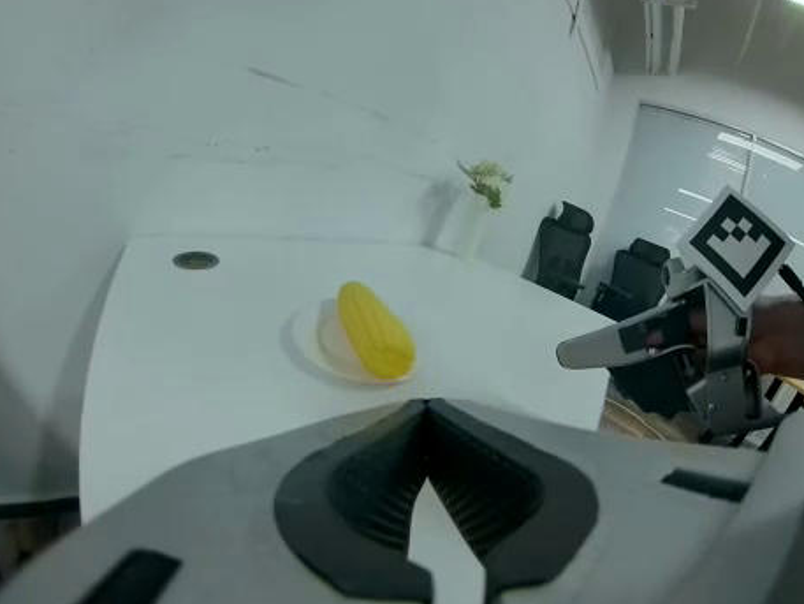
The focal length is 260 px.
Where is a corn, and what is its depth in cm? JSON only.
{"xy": [379, 337], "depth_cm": 22.5}
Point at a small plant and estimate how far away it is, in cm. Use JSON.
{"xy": [489, 176], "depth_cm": 76.0}
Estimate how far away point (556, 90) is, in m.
1.139
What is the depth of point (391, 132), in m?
0.622
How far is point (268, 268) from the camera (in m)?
0.393
